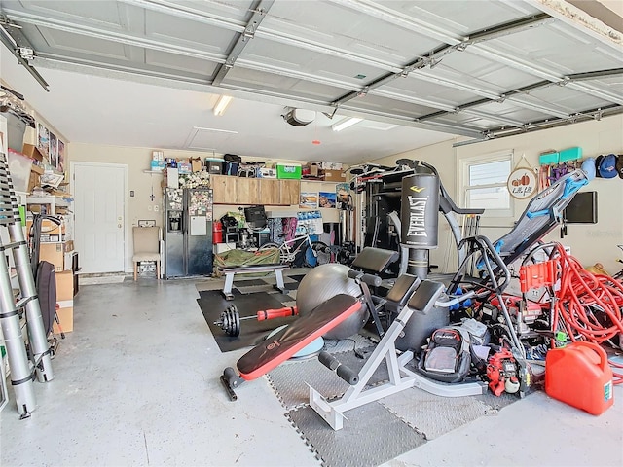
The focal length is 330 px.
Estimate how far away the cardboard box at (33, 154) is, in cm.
366.4
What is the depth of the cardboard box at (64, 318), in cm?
362.7
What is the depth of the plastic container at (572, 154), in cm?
453.3
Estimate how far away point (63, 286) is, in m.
3.56
